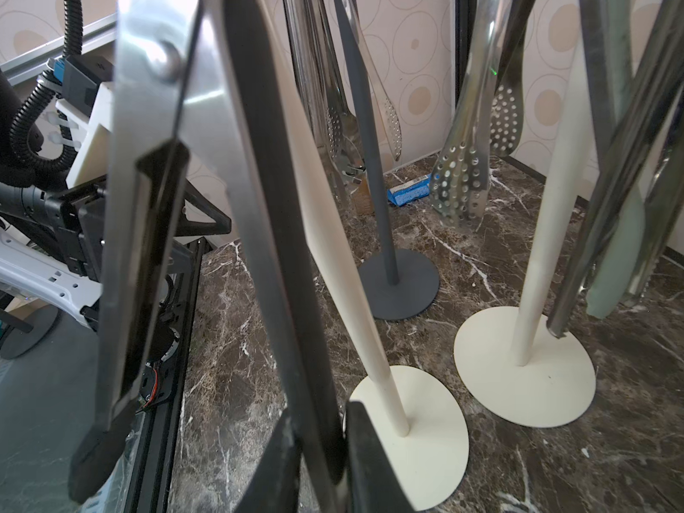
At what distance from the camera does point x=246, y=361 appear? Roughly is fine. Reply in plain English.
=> About 45 cm.
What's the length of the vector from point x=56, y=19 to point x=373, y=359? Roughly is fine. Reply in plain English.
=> approx 69 cm
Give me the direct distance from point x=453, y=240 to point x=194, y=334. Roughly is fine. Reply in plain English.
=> They're about 50 cm apart.
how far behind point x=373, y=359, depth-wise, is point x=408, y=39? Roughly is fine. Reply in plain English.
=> Close to 40 cm.
